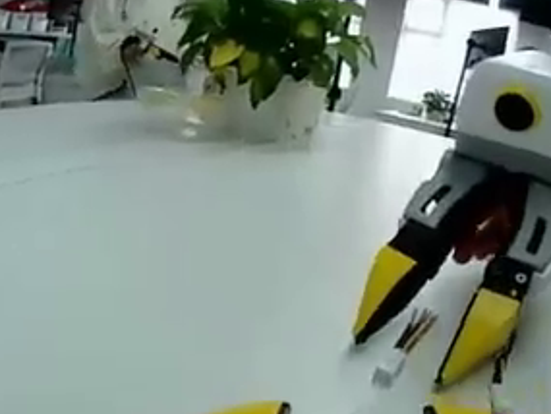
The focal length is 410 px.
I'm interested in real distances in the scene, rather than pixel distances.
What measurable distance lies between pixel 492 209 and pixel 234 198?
0.803 ft

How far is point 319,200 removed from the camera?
43.3cm

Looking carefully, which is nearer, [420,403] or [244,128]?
[420,403]

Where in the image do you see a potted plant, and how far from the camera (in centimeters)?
[256,55], 63.5 centimeters

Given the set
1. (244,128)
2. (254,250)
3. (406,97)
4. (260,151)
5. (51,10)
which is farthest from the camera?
(406,97)

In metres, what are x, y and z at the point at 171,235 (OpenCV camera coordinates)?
(-0.078, 0.020, 0.295)

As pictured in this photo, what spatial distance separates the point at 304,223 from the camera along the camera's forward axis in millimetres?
359

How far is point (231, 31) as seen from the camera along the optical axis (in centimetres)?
64.7

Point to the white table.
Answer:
[39, 296]

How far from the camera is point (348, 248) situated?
0.313 metres

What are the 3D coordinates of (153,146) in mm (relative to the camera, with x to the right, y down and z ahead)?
(-188, -91, 601)

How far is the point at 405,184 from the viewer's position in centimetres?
57.2

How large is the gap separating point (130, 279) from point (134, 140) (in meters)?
0.454

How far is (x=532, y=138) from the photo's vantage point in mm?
180

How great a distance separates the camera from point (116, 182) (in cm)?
40.0

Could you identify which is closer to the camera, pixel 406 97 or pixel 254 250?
pixel 254 250

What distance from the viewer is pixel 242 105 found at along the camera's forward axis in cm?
71.5

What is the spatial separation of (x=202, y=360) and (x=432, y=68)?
5.550m

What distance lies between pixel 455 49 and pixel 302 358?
18.336 ft
